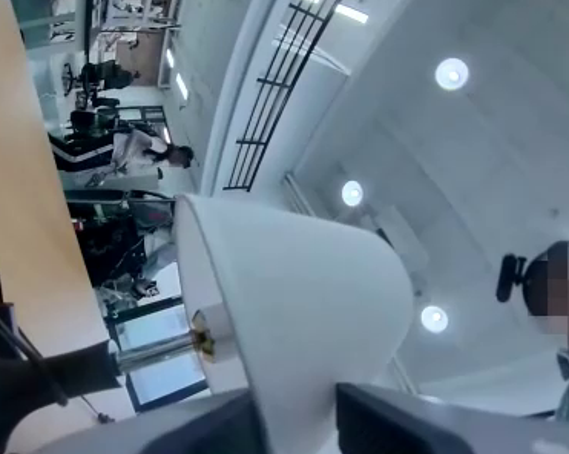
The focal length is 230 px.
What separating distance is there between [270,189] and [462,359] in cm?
571.3

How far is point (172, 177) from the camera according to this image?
4866 millimetres

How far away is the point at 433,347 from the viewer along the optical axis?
3606mm

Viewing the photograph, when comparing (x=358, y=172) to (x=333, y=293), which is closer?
(x=333, y=293)

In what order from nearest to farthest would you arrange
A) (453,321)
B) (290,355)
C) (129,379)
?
(290,355) < (129,379) < (453,321)

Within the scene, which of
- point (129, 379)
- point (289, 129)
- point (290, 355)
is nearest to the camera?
point (290, 355)

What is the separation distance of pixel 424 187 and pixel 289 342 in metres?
4.832

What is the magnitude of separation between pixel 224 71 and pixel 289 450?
413.6cm

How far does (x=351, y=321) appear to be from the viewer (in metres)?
0.109

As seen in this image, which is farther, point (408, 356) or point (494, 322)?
point (408, 356)

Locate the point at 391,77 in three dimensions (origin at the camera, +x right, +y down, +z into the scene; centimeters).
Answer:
(205.2, -305.5, 411.5)

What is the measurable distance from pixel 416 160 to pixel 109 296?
5.963 meters

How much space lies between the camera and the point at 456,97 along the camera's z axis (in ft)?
11.063

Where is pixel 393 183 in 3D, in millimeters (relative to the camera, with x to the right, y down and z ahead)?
(2216, -959, 4557)

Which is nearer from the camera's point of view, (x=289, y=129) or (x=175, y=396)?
(x=175, y=396)

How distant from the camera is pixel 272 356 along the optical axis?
86mm

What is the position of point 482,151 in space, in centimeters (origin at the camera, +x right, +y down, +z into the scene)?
(326.3, -143.7, 318.1)

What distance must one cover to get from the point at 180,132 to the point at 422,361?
7245 millimetres

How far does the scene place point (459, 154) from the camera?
350.2 cm

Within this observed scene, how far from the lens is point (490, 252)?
10.257 ft

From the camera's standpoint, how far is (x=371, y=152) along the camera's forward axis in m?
4.868

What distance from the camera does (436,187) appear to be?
3.866 metres

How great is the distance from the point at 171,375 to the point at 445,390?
4.917 m
